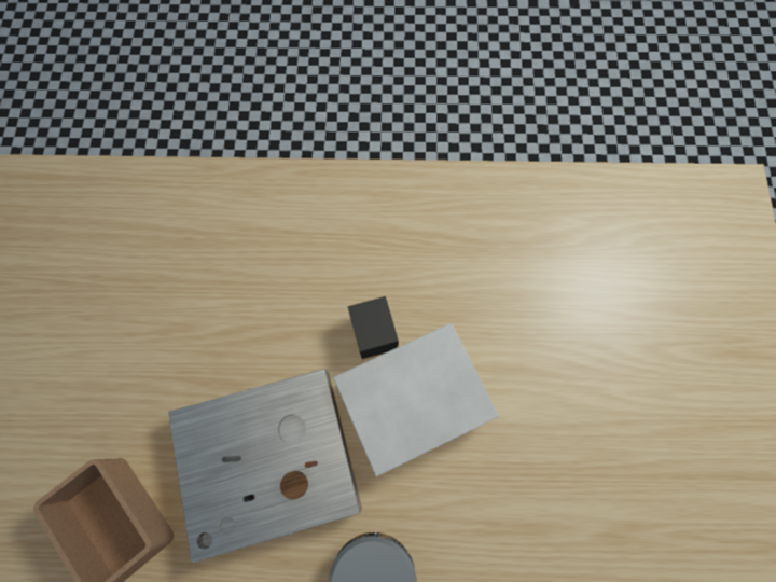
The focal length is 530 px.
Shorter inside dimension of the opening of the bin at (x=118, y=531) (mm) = 62
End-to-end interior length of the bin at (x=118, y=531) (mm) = 96
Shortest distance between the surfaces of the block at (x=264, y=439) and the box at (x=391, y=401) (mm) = 7
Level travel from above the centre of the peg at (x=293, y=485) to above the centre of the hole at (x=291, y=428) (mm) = 53
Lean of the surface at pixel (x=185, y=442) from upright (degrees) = 90
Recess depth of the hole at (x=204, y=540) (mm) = 15
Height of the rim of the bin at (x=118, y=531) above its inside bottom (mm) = 49
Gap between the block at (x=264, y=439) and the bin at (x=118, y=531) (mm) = 29
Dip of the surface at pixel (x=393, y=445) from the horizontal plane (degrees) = 0
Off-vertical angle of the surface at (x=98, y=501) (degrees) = 90
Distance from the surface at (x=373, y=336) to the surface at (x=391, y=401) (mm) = 70
